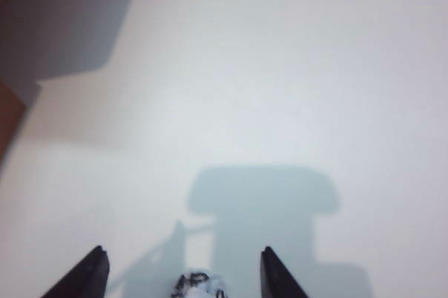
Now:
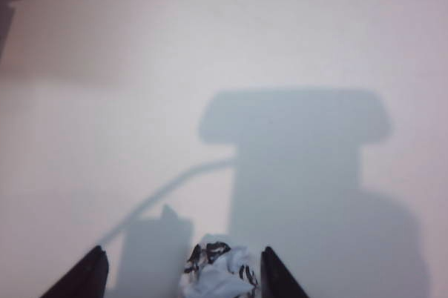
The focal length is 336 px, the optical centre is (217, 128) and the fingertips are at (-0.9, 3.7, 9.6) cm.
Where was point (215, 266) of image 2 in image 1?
[197, 289]
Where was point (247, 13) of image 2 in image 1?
[229, 101]
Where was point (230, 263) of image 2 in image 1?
[208, 288]
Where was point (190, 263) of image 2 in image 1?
[176, 290]
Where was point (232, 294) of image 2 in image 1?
out of view
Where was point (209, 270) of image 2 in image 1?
[193, 291]
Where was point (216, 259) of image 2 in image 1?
[198, 285]
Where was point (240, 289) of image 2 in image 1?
out of view
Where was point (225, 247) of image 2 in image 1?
[205, 276]
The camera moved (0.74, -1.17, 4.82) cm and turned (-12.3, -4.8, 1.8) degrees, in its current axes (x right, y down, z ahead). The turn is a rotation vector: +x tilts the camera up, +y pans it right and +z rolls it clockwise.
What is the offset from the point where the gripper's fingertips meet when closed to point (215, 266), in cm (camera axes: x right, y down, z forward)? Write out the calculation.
Same point in image 1: (197, 289)
Lens distortion: small
Corrected for the turn = (197, 289) rotated by (12.3, 4.8, -1.8) degrees = (229, 207)
Disparity in y = 207 − 266 = -59 px
Pixels from centre = 207 − 128 = 79 px
Depth = (focal length × move down − pixels from centre × move ahead) / disparity = (336 × (-1.17) − 79 × 4.82) / (-59) = (-393.12 − 380.78) / (-59) = -773.9 / (-59) = 13.1 cm
Right of the camera = (x − centre x) × depth / focal length = (215 − 217) × 13.1 / 336 = -0.1 cm
Down from the camera = (y − centre y) × depth / focal length = (266 − 128) × 13.1 / 336 = 5.4 cm
From the fingertips = (right, down, depth) − fingertips = (-0.1, 5.4, 13.1) − (-0.9, 3.7, 9.6) = (0.8, 1.7, 3.5) cm
Between the fingers? no
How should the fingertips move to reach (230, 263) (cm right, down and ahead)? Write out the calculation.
Same point in image 1: (208, 288)
Lens distortion: small
Corrected for the turn = (208, 288) rotated by (12.3, 4.8, -1.8) degrees = (239, 207)
Disparity in y = 207 − 263 = -56 px
Pixels from centre = 207 − 128 = 79 px
Depth = (focal length × move down − pixels from centre × move ahead) / disparity = (336 × (-1.17) − 79 × 4.82) / (-56) = (-393.12 − 380.78) / (-56) = -773.9 / (-56) = 13.8 cm
Right of the camera = (x − centre x) × depth / focal length = (230 − 217) × 13.8 / 336 = 0.5 cm
Down from the camera = (y − centre y) × depth / focal length = (263 − 128) × 13.8 / 336 = 5.5 cm
From the fingertips = (right, down, depth) − fingertips = (0.5, 5.5, 13.8) − (-0.9, 3.7, 9.6) = (1.4, 1.8, 4.2) cm
Between the fingers? no
